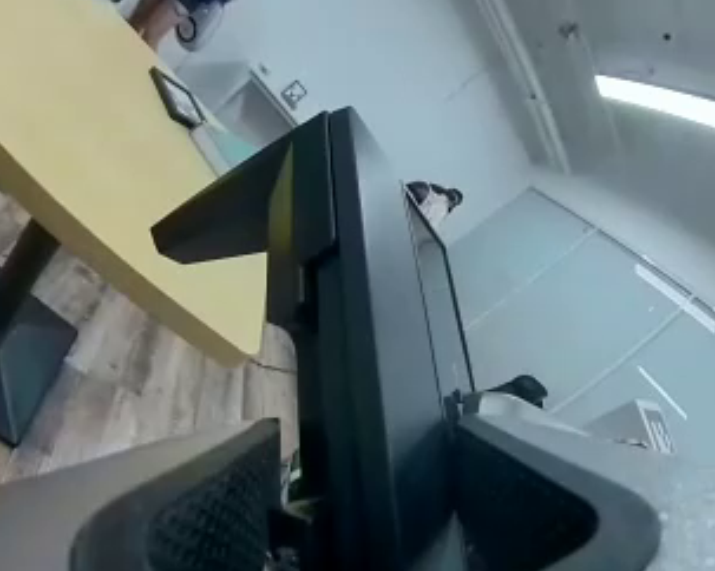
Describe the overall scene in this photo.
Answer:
A gripper with two fingers holds a large, flat dark object in an indoor room, seen at a tilted angle. A table stands on the left above a wood-look floor. Pale walls, glass-like panels and a bright ceiling light are visible in the background.
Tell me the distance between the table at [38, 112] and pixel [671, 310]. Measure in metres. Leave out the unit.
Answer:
3.31
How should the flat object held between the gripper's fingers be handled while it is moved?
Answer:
Grip it firmly and move slowly
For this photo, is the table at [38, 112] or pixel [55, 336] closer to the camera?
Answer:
table at [38, 112]
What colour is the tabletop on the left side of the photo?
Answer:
Pale yellow
